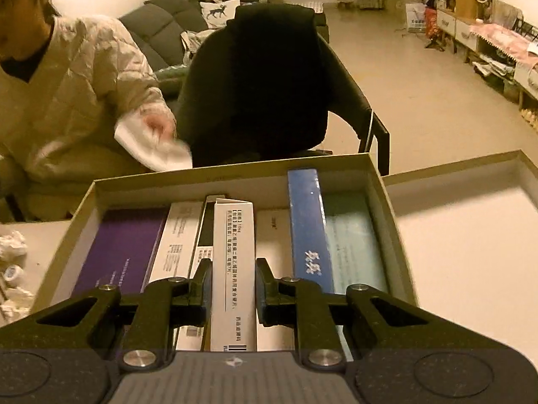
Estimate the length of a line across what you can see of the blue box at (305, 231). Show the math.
Actual span ~ 2.1 cm
Endpoints: (291, 233), (325, 230)
Apparent span = sqrt((325 - 291)**2 + (233 - 230)**2) = 34 px
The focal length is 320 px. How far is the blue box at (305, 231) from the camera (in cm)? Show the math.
Depth = focal length * actual span / apparent span = 320 * 2.1 / 34 = 19.8 cm
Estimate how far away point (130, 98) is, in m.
0.604
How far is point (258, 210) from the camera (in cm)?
26.6
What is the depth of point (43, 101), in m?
0.554
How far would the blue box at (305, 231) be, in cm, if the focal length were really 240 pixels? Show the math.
Depth = focal length * actual span / apparent span = 240 * 2.1 / 34 = 14.8 cm
